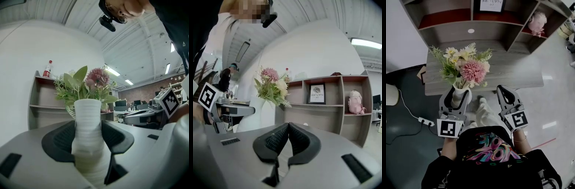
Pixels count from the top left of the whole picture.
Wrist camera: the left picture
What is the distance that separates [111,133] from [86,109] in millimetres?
46

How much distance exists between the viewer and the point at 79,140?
7.0 cm

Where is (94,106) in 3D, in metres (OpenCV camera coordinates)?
(0.000, 0.018, 0.082)

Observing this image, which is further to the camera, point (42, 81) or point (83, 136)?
point (42, 81)

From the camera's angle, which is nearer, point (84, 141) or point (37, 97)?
point (84, 141)

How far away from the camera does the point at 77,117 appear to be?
82 mm

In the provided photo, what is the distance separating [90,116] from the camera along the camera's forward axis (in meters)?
0.08

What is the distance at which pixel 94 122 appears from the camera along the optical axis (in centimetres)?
7.8

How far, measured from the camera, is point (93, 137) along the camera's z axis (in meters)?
0.07

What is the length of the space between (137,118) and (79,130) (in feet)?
0.51

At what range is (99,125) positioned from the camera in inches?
3.29

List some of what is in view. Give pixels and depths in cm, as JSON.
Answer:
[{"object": "white ribbed vase", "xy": [88, 118], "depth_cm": 7.7}]

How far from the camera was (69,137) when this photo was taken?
63 millimetres

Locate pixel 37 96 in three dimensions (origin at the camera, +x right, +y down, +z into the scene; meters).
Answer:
(-0.367, 0.014, 0.259)

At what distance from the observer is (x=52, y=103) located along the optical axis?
32.4cm

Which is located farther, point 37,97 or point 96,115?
point 37,97

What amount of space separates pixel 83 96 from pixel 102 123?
5.6 cm
